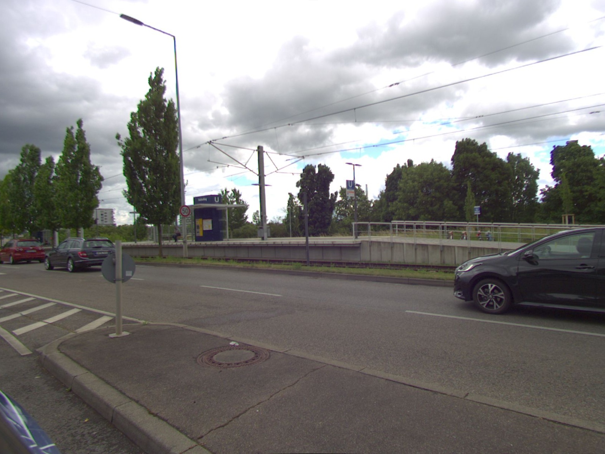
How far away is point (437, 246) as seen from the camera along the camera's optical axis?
653 inches

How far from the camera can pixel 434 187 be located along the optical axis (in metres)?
38.3

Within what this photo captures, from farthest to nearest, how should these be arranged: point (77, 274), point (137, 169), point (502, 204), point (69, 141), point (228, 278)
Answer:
point (502, 204) → point (69, 141) → point (137, 169) → point (77, 274) → point (228, 278)

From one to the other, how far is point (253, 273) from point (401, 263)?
7.42m

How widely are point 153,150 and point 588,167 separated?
120 ft

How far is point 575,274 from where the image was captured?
5.65 metres

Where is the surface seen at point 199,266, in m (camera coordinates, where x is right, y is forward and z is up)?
(-4.37, 16.27, -1.62)

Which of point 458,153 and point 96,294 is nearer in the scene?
point 96,294

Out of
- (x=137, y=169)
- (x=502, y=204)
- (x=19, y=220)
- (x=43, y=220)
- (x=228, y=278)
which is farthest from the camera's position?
(x=502, y=204)

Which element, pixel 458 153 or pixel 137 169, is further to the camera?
pixel 458 153

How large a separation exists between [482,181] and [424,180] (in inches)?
221

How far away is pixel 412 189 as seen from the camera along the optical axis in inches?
1515

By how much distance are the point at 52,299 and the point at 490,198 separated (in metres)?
37.1

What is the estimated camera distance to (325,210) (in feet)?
172

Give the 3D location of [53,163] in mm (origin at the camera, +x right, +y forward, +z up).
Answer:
(-20796, 32312, 5151)

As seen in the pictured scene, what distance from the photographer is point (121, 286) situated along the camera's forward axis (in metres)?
11.1

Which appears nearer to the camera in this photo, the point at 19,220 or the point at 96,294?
the point at 96,294

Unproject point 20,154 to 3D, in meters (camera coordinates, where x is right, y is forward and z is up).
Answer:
(-25.80, 35.48, 6.45)

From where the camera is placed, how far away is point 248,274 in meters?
13.6

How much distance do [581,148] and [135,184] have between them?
40.4m

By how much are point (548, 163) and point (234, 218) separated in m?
36.6

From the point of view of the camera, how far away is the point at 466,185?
37463 mm

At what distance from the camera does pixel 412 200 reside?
130 ft
